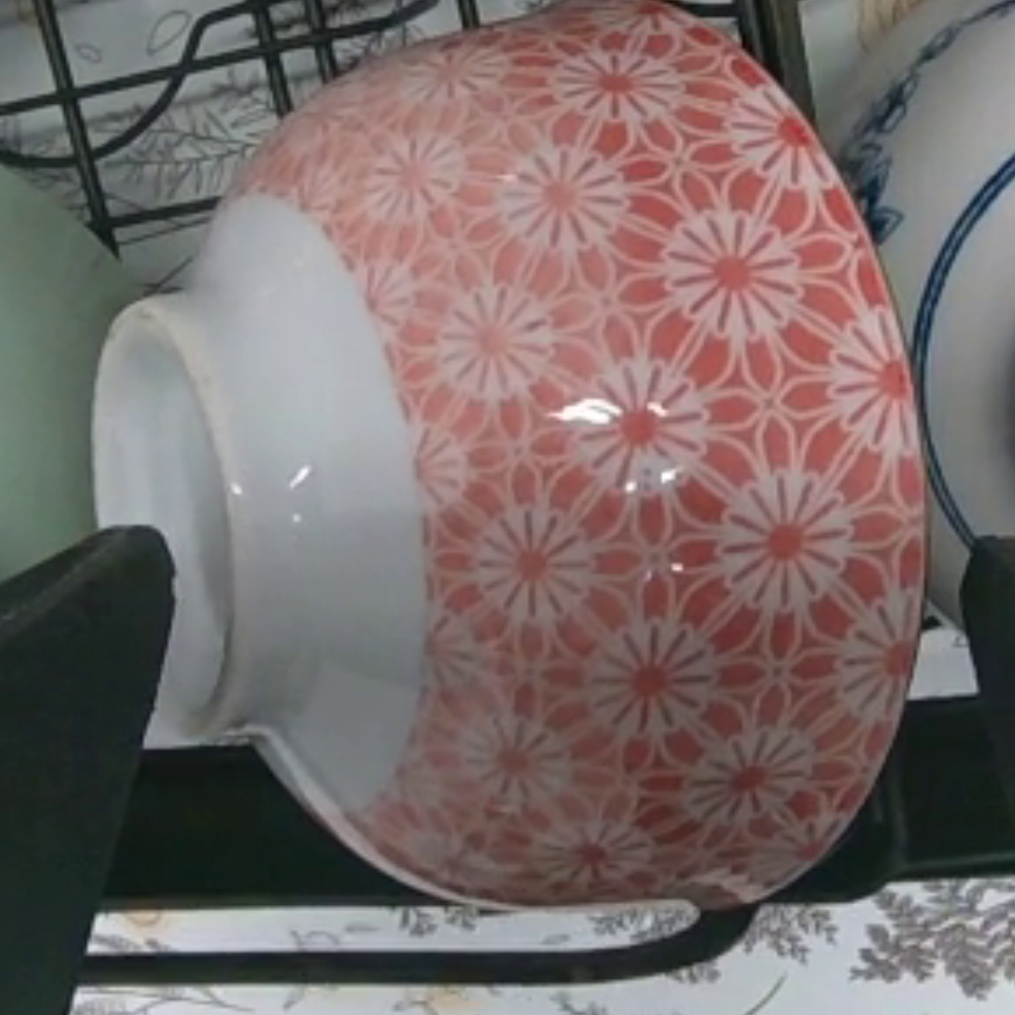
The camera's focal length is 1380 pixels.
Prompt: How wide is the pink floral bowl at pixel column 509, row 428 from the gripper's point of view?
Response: around 3.0 inches

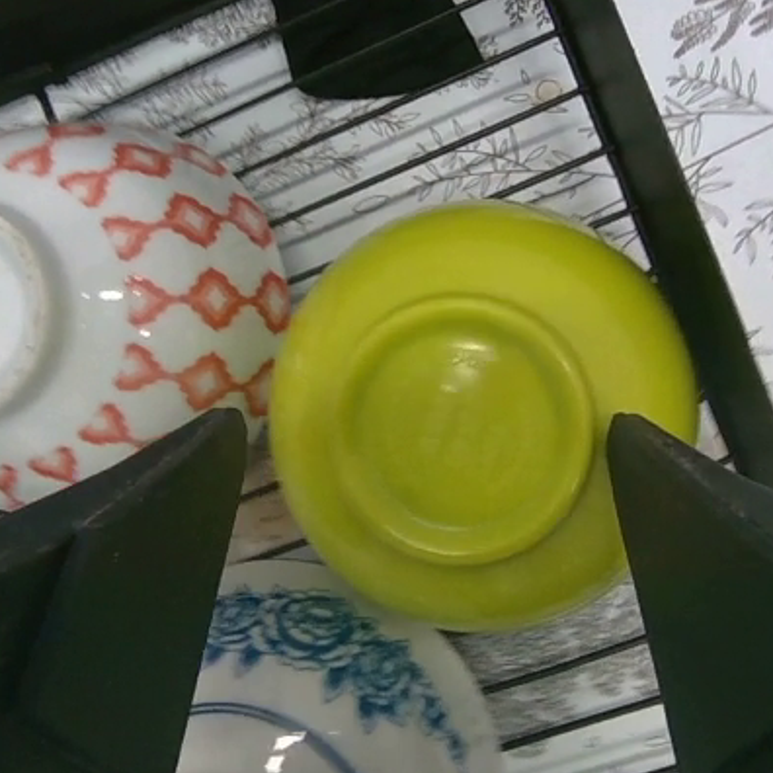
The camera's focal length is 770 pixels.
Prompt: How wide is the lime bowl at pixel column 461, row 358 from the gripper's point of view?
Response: around 3.0 inches

